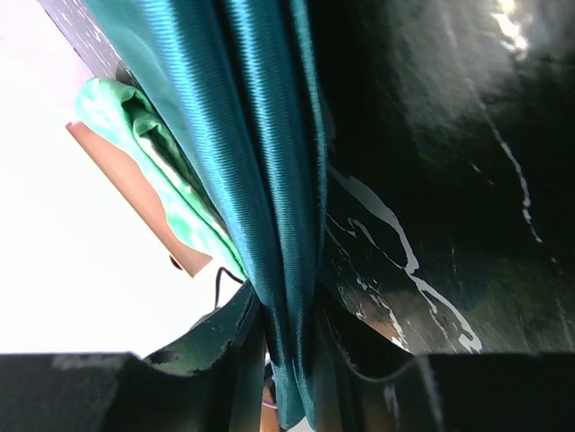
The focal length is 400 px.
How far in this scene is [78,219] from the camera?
0.78 meters

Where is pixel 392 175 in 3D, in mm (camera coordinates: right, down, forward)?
(24, -9, 93)

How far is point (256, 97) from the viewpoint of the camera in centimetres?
7.6

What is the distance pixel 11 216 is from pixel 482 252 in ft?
2.80

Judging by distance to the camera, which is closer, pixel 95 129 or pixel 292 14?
pixel 292 14

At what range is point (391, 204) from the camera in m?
0.10

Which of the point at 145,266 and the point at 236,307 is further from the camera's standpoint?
the point at 145,266

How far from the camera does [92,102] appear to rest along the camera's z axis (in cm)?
48.0

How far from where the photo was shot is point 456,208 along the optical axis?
0.08 metres

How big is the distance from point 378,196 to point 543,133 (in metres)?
0.05

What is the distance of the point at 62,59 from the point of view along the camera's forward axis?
720 mm

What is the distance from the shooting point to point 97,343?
2.721ft

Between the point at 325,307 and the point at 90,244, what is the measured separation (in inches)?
31.44

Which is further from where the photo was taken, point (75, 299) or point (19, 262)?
point (75, 299)

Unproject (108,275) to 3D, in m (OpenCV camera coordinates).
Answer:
(-0.370, 0.123, 0.817)

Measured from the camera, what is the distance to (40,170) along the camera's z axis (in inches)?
29.03

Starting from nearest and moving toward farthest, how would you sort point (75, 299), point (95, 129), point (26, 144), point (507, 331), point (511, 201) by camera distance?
point (511, 201), point (507, 331), point (95, 129), point (26, 144), point (75, 299)

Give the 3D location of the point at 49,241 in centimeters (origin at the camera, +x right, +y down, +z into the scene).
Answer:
(-46.1, 5.0, 76.4)

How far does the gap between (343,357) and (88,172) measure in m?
0.81

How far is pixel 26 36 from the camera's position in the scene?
2.279 ft

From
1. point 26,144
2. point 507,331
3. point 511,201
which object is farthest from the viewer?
point 26,144

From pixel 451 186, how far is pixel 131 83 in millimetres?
354

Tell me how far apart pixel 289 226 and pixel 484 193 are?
0.140 feet
